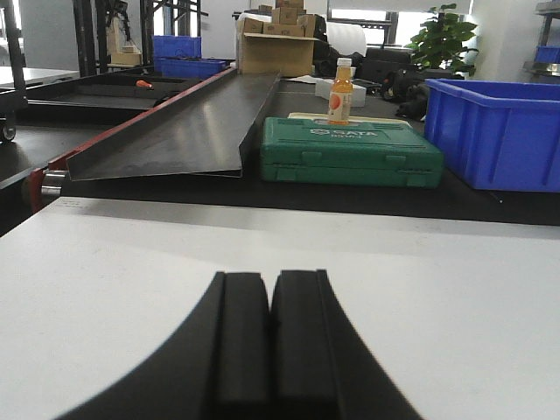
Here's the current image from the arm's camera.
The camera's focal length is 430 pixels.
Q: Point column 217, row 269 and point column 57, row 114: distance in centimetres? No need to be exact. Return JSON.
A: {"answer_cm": 141}
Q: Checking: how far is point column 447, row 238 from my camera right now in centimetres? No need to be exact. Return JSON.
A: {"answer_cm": 72}
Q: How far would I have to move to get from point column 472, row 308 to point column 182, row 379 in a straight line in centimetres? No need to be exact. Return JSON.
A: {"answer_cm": 54}
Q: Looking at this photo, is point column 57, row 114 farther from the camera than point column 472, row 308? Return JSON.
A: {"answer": true}
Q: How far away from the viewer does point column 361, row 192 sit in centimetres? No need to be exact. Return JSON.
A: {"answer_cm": 82}
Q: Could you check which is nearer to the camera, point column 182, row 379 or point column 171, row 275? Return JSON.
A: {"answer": "point column 182, row 379"}
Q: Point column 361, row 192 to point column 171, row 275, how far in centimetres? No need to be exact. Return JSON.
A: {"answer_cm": 41}
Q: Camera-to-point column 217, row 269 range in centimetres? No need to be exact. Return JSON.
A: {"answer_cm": 59}
